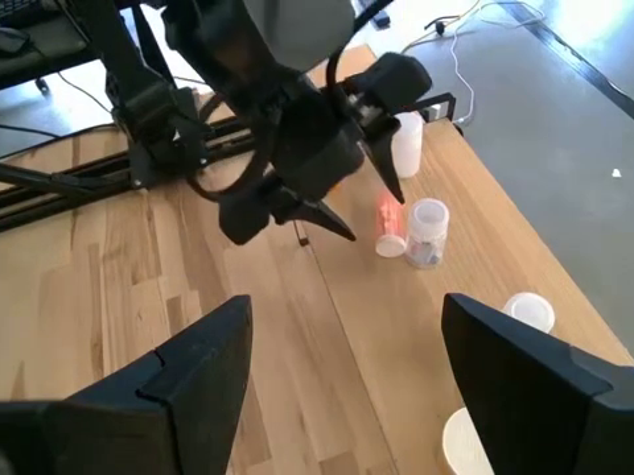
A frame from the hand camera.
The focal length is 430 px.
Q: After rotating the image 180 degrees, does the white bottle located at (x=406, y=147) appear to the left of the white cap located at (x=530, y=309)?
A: no
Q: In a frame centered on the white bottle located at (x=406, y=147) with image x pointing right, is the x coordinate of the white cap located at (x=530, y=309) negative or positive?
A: positive
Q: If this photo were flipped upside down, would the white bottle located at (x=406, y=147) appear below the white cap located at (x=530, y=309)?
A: yes
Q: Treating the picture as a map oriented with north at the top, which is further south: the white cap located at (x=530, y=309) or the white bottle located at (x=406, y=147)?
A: the white cap
